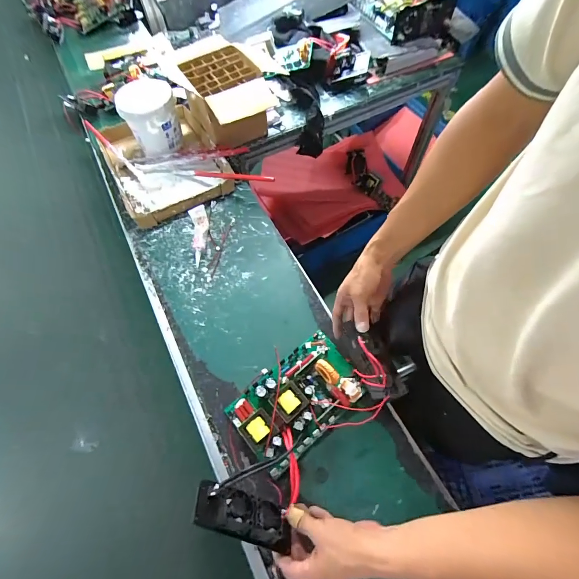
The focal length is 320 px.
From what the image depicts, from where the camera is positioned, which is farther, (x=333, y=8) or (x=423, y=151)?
(x=423, y=151)

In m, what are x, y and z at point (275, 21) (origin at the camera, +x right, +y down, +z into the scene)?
(-0.042, -0.793, 0.950)

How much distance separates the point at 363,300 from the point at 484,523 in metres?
0.29

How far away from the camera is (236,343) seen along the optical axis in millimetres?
579

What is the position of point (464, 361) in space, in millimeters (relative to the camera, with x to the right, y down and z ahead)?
(194, 80, 356)

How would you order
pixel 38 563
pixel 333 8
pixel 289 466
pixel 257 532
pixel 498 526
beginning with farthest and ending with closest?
pixel 38 563, pixel 333 8, pixel 289 466, pixel 257 532, pixel 498 526

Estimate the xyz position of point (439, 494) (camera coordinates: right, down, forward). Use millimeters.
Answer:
(213, 291, 455)

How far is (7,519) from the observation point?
3.639ft

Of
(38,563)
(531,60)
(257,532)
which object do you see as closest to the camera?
(531,60)

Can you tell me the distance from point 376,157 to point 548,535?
127.0 cm

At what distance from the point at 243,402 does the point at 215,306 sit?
0.616 ft

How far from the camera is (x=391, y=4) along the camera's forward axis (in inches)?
36.61

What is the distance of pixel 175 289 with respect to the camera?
2.053 ft

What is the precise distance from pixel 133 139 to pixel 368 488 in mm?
928

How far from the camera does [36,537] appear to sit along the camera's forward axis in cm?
114.6

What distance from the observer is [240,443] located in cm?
49.7

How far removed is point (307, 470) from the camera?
47.6cm

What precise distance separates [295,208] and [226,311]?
28.30 inches

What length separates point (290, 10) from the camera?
0.93m

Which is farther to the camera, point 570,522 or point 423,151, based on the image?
point 423,151

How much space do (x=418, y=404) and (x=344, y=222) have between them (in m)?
0.75

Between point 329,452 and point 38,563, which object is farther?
point 38,563

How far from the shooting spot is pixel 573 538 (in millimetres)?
273
